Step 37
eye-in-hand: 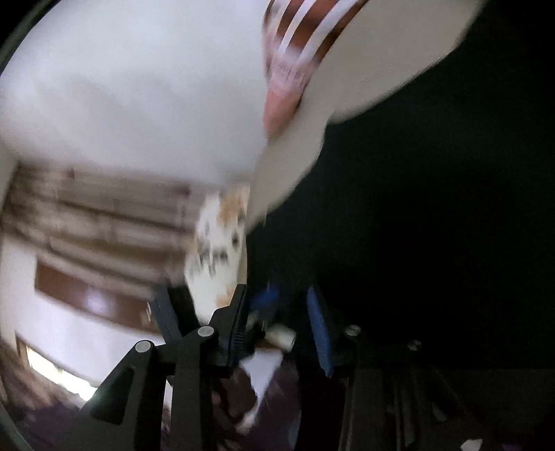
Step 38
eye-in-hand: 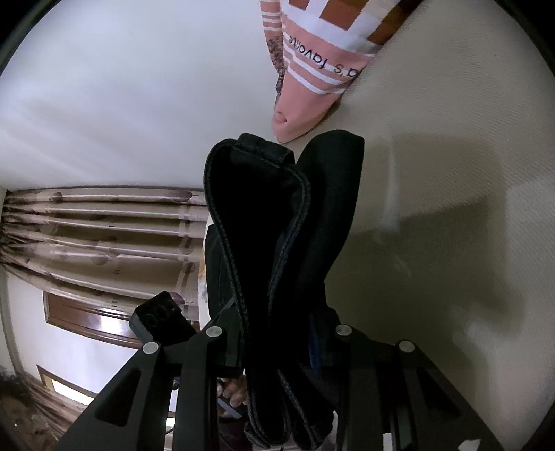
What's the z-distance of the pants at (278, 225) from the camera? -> 10.1 cm
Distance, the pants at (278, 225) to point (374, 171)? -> 14.9 cm
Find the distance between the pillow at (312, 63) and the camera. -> 18.4 cm
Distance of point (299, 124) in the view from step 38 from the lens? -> 30.9 cm
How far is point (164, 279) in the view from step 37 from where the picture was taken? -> 107.3 cm
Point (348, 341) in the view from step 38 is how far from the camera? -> 7.2 cm
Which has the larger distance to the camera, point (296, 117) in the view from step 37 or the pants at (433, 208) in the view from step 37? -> point (296, 117) in the view from step 37
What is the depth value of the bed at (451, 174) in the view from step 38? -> 10.4 cm
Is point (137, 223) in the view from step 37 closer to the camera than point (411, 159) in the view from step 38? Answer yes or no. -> no
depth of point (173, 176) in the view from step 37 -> 118.4 cm
